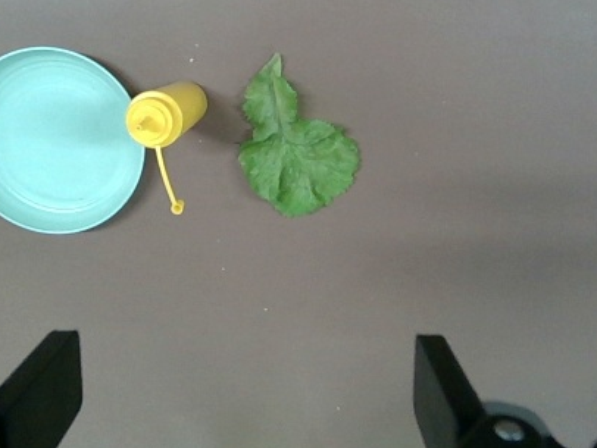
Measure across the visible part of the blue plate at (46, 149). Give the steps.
Real size ≈ 19.9 cm
Opposite edges: (23, 48), (72, 233)
Apparent size = √((72 − 23)² + (233 − 48)²) = 191 px
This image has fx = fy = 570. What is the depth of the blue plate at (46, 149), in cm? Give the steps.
Depth = focal length × real size / apparent size = 570 × 19.9 / 191 = 59.4 cm
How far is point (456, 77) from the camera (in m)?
0.595
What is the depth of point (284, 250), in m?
0.634
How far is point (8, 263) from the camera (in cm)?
64.2
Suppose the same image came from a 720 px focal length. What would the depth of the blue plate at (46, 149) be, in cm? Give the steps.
Depth = focal length × real size / apparent size = 720 × 19.9 / 191 = 75.0 cm
